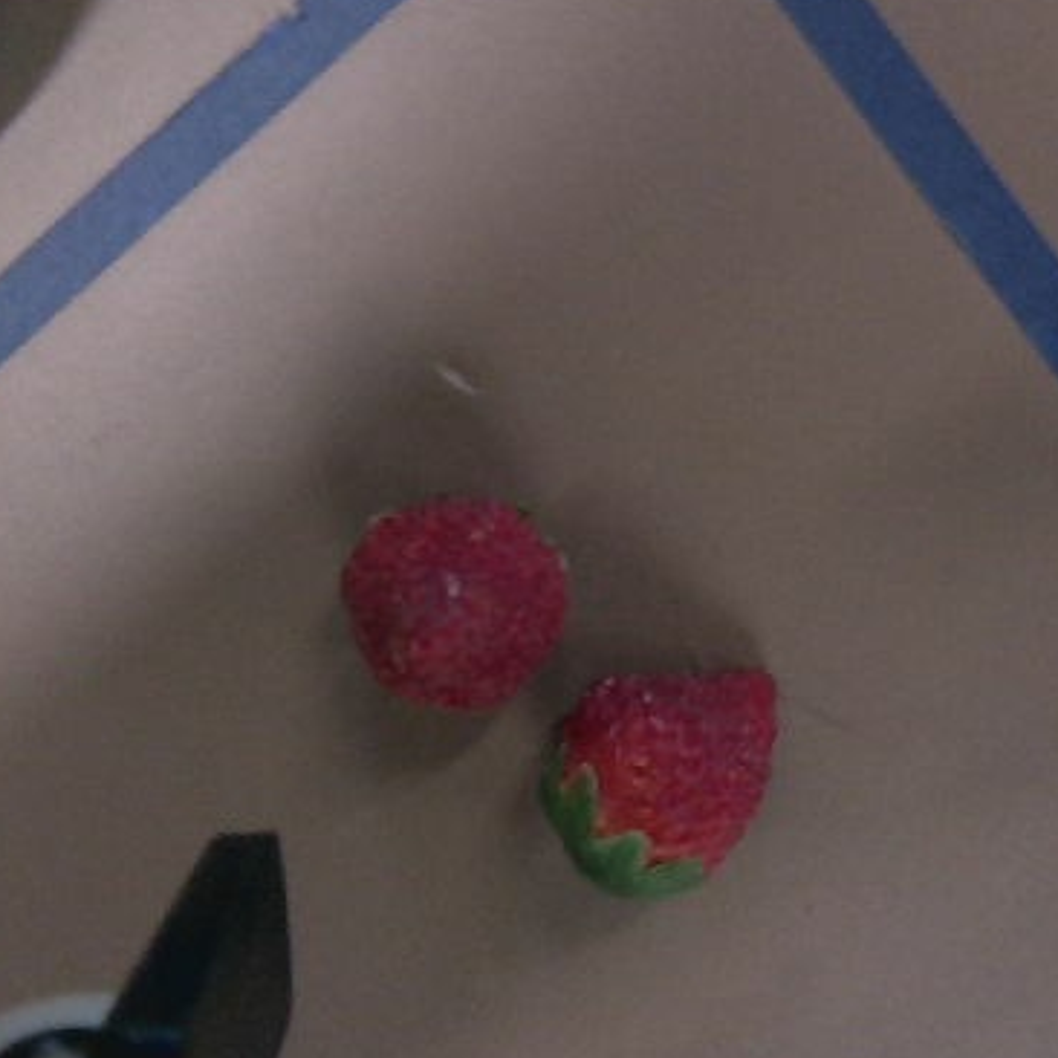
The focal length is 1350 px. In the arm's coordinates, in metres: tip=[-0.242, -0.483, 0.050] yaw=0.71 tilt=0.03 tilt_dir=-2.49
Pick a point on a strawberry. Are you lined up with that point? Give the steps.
Strawberry: pixel (657, 776)
Where the gripper would land: (682, 802)
Error right in the image ≈ -0.003 m
Error up in the image ≈ 0.004 m
Image right, in the arm's axes = (cos(yaw), sin(yaw)) = (cos(0.71), sin(0.71)) = (0.758, 0.652)
Image up, in the arm's axes = (-sin(yaw), cos(yaw)) = (-0.652, 0.758)
Move = error right × image right + error up × image up = -0.003 × (0.758, 0.652) + 0.004 × (-0.652, 0.758) = (-0.005, 0.001) m
Goal = tip + move = (-0.242, -0.483) + (-0.005, 0.001) = (-0.247, -0.482) m
Distance to move = √((-0.005)² + 0.001²) = 0.005 m
Lined up (within 0.02 m)? 0.005 < 0.02, so yes
